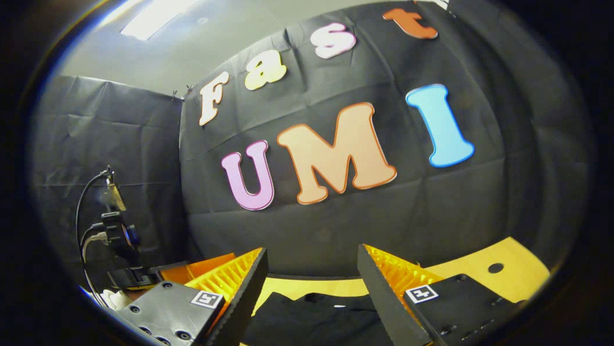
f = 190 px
1. Depth to the spot at pixel <344, 191>, please.
roughly 61.2cm
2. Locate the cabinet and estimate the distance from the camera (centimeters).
not in view
3. Find the garment and give the pixel.
<317, 324>
4. Check which of the spot at pixel <228, 68> and the spot at pixel <292, 148> is farther from the camera.
the spot at pixel <228, 68>
